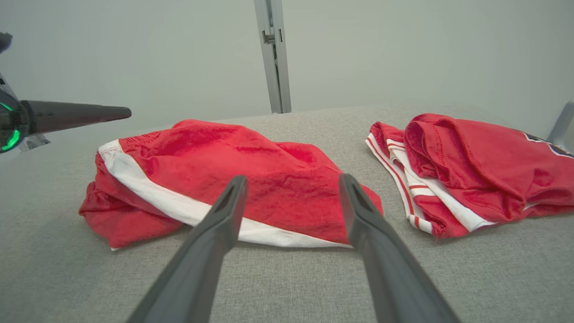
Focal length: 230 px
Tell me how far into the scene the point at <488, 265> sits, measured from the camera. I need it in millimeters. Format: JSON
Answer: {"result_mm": 189}
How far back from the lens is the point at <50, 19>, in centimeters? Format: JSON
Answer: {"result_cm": 68.4}
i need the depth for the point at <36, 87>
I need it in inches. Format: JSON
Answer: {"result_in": 31.9}
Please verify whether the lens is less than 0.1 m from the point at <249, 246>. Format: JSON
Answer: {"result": false}
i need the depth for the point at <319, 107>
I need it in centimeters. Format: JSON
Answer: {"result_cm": 82.2}
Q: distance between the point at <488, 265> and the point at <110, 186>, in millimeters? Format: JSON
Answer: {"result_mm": 364}
